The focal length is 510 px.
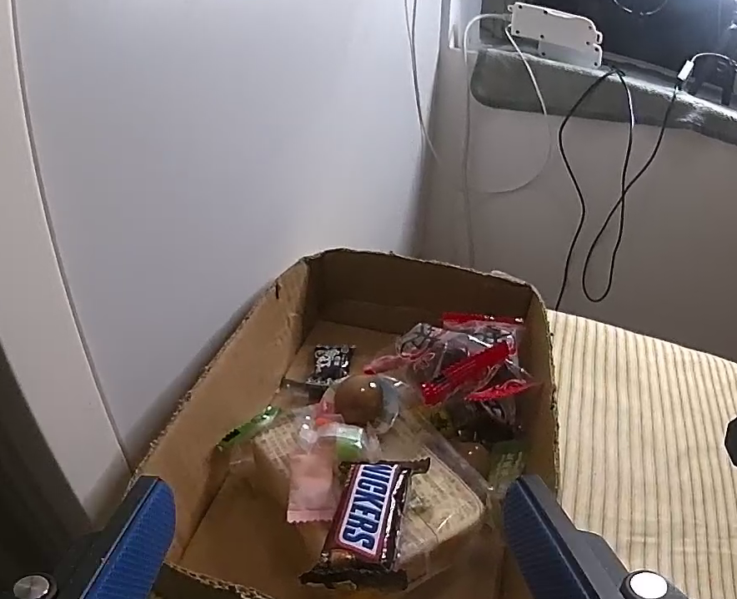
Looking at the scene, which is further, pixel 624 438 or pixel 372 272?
pixel 372 272

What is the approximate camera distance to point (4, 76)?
0.393 feet

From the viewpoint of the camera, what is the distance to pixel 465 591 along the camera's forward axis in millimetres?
205

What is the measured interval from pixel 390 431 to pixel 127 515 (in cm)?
17.1

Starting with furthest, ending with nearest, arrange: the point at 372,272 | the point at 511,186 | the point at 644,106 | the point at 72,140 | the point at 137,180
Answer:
the point at 511,186, the point at 644,106, the point at 372,272, the point at 137,180, the point at 72,140

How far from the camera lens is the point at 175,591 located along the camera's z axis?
171mm

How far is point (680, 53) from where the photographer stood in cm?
153.6

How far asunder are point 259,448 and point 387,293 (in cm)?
16.8

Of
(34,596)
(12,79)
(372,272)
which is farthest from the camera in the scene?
(372,272)

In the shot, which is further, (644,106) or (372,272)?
(644,106)

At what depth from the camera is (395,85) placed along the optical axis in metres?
0.51

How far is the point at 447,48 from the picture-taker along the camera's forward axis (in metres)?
0.64

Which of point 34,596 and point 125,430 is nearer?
point 34,596

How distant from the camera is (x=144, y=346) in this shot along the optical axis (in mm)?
231

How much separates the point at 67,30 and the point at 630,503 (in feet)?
1.17

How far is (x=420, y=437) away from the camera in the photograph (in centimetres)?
24.0

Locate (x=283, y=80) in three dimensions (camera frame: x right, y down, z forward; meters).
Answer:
(-0.052, -0.140, 0.302)

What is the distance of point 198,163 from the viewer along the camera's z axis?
0.791 feet

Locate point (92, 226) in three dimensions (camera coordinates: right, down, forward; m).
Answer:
(-0.109, -0.031, 0.183)

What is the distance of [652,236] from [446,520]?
0.60m

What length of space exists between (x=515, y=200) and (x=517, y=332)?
0.45 m

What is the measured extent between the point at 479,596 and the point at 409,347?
0.13 meters

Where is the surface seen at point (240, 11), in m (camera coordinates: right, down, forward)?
(-0.065, -0.155, 0.237)
